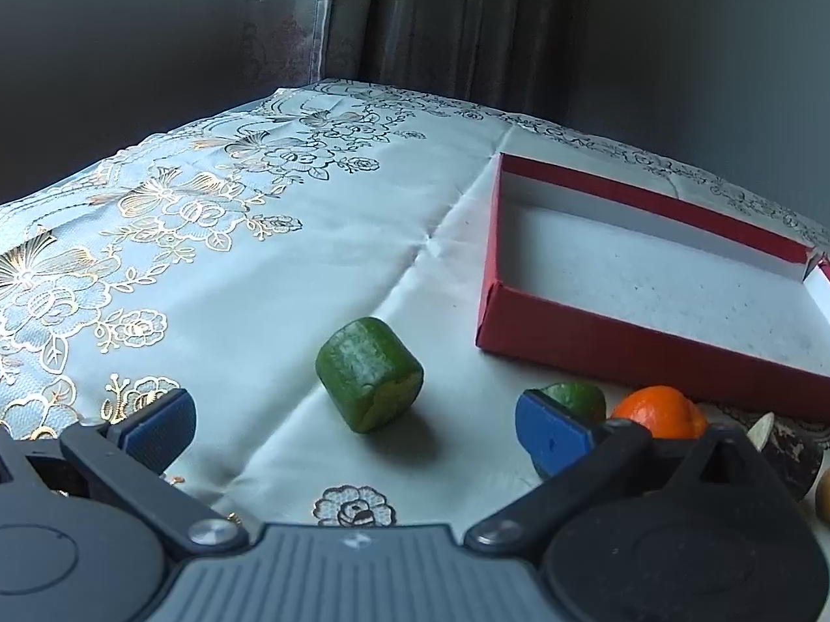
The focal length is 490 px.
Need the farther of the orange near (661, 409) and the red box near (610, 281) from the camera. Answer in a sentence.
Between the red box near (610, 281) and the orange near (661, 409), the one that lies farther from the camera is the red box.

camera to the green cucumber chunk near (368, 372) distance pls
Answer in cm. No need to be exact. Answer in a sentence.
The green cucumber chunk near (368, 372) appears at a camera distance of 16 cm.

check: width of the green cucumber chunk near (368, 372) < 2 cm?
No.

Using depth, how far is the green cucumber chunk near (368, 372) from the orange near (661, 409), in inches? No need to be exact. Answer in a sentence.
From the green cucumber chunk near (368, 372) to the orange near (661, 409) it is 4 in.

